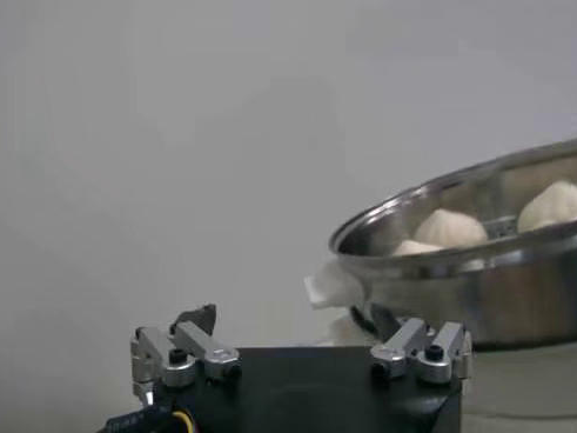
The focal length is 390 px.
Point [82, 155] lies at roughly 23.5 in from the camera.
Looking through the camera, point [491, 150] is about 27.0 in away.
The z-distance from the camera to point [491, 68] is 26.4 in.
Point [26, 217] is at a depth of 23.5 in.
